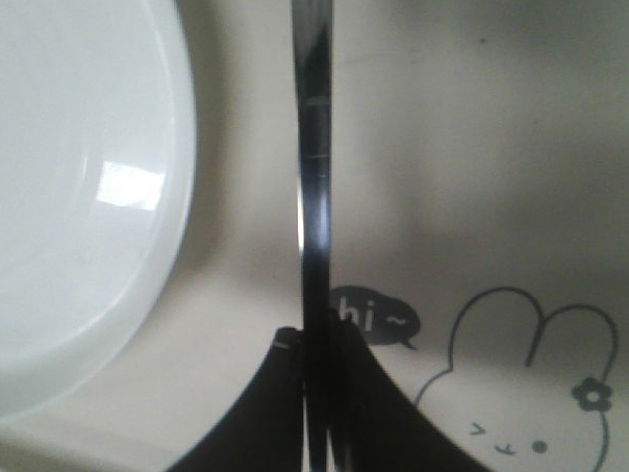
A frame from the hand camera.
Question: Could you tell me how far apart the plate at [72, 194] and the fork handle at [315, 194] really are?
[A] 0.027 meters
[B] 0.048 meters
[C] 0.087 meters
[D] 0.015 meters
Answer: [C]

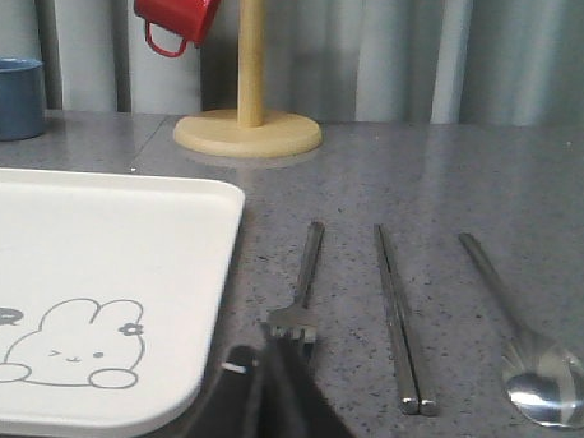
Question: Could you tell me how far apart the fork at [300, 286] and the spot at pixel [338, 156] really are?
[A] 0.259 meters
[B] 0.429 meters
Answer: [A]

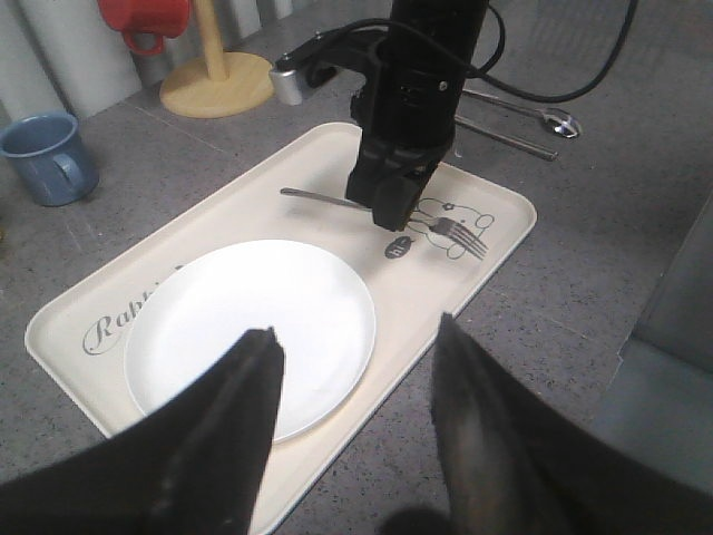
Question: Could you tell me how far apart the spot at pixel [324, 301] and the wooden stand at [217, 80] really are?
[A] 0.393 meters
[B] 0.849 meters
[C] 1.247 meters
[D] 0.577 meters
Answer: [A]

